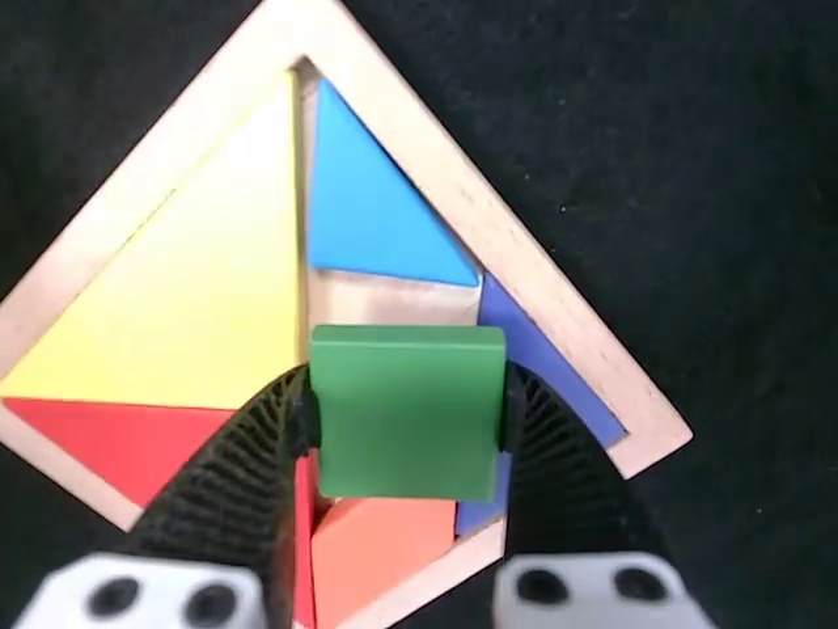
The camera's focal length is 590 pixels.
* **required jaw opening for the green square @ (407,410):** 3.7 centimeters
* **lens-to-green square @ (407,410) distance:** 11.7 centimeters
